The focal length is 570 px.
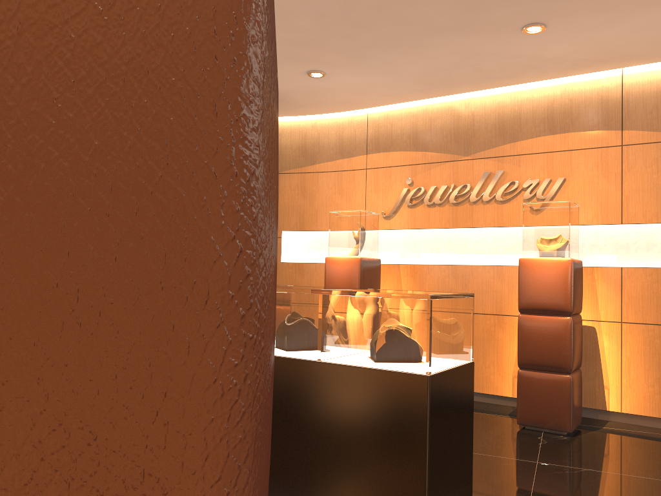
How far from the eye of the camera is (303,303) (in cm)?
307

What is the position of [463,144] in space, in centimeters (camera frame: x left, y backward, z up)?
(-146, -628, 114)

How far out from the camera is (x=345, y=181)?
7.09m

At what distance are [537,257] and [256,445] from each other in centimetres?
511

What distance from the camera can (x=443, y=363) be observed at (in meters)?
2.79

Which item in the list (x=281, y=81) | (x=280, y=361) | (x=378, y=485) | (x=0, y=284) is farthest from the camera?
(x=281, y=81)

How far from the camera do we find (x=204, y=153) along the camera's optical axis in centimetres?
26

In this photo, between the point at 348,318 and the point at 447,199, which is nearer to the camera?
the point at 348,318

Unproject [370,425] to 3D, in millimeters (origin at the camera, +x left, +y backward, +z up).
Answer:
(-194, -2798, -869)

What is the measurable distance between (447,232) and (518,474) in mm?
3018

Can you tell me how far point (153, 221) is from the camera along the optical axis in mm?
253

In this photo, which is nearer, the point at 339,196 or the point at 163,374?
the point at 163,374

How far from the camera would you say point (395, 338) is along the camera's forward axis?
2756 millimetres

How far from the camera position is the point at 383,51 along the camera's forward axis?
5.13 meters

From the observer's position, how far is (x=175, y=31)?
10.2 inches

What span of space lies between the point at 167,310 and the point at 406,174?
6.52 m

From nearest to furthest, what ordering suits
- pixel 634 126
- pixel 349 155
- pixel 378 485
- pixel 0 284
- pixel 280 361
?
1. pixel 0 284
2. pixel 378 485
3. pixel 280 361
4. pixel 634 126
5. pixel 349 155

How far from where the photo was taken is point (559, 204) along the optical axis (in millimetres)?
4958

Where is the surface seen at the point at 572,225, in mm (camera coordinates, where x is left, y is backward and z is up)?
(-2102, -4977, 194)

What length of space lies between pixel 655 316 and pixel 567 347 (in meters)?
1.04

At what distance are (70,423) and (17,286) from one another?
6 centimetres

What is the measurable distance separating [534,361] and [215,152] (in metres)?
5.15

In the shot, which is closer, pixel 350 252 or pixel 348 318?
pixel 348 318
